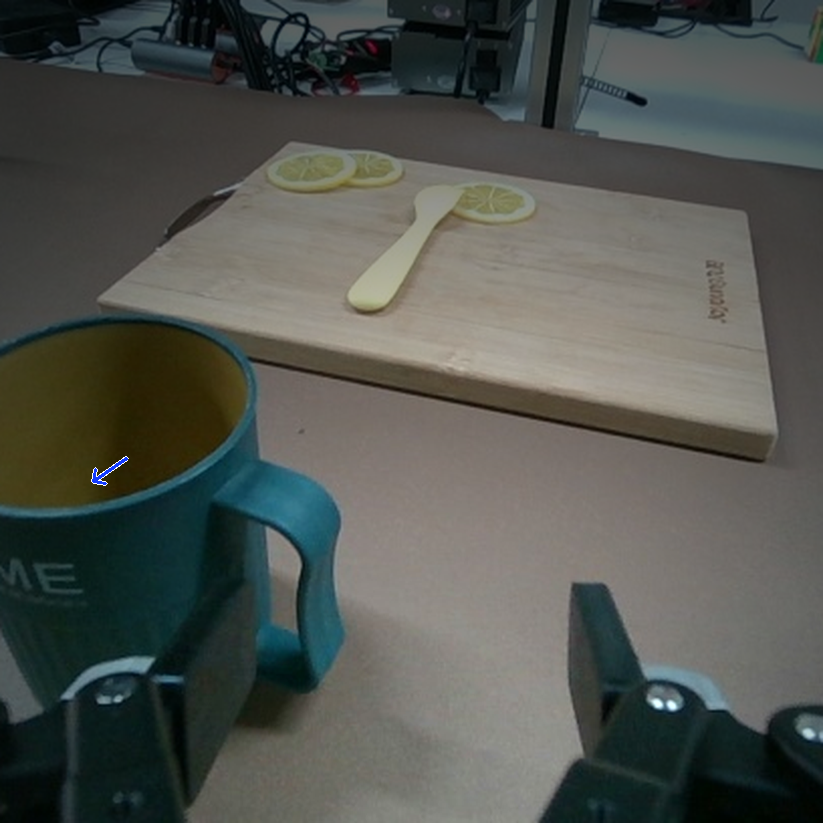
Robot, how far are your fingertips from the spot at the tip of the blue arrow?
147 millimeters
